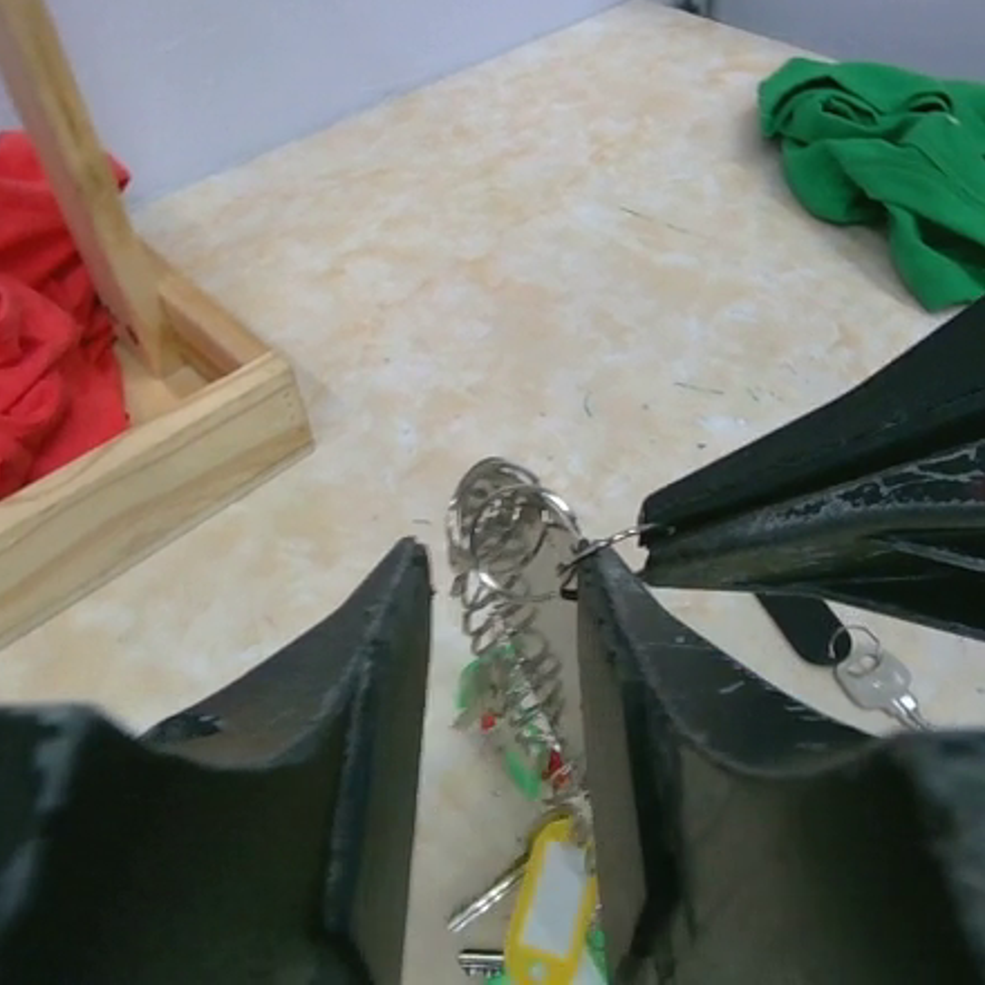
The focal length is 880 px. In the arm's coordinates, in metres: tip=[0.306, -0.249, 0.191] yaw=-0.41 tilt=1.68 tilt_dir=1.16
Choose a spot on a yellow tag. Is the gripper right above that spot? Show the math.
Yellow tag: at (556, 905)
Spot straight below the gripper: (551, 910)
Error right in the image ~ 0.001 m
Error up in the image ~ 0.002 m
Image right, in the arm's axes = (cos(yaw), sin(yaw)) = (cos(-0.41), sin(-0.41)) = (0.917, -0.399)
Image up, in the arm's axes = (-sin(yaw), cos(yaw)) = (0.399, 0.917)
Move = error right * image right + error up * image up = 0.001 * (0.917, -0.399) + 0.002 * (0.399, 0.917) = (0.002, 0.001) m
Goal = tip + move = (0.306, -0.249) + (0.002, 0.001) = (0.308, -0.248) m
Length of the move = sqrt(0.002**2 + 0.001**2) = 0.002 m
Lined up (within 0.02 m)? 0.002 < 0.02, so yes
